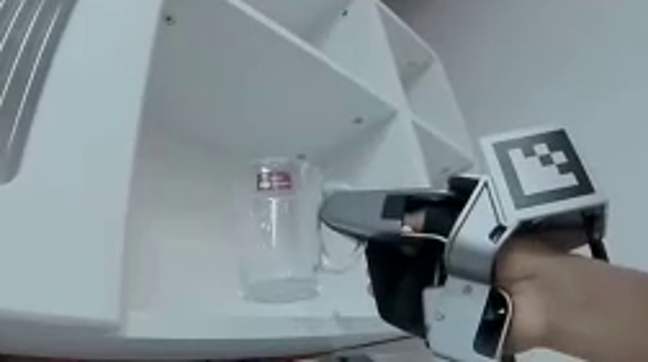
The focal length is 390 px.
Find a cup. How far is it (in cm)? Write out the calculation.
Pixel: (273, 229)
Opposite edges: (298, 160), (298, 301)
Span in pixels = 301 − 160 = 141 px
True span ≈ 10.8 cm
Distance from the camera = focal length × true span ÷ span in pixels = 390 × 10.8 ÷ 141 = 29.9 cm
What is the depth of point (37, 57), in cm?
19.9
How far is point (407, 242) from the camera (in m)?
0.262
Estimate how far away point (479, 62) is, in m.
1.246
